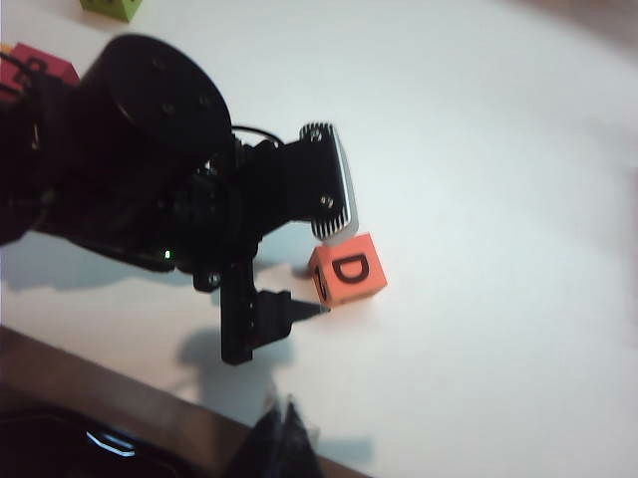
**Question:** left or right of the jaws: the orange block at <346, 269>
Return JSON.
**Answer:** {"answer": "right"}

